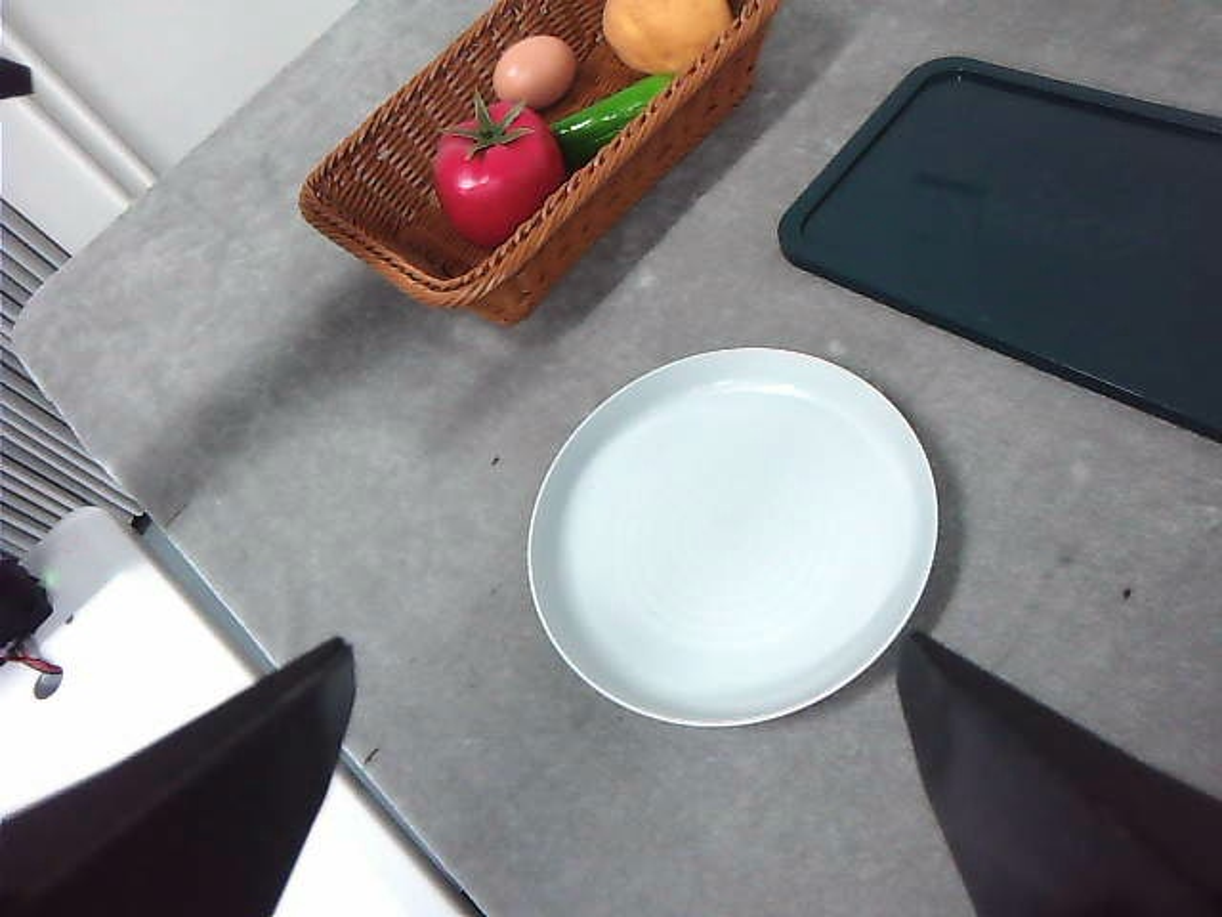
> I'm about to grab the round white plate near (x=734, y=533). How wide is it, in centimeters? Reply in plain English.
To fit around the round white plate near (x=734, y=533), the fingers should spread 18.5cm.
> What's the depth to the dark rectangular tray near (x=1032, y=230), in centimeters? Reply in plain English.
The dark rectangular tray near (x=1032, y=230) sits 42.6cm from the camera.
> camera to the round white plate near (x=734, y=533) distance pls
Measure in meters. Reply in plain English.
Measured from the camera, the round white plate near (x=734, y=533) is 0.396m away.
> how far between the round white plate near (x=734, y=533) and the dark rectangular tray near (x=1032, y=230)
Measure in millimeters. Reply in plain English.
The dark rectangular tray near (x=1032, y=230) lies at a distance from the round white plate near (x=734, y=533) of about 212mm.
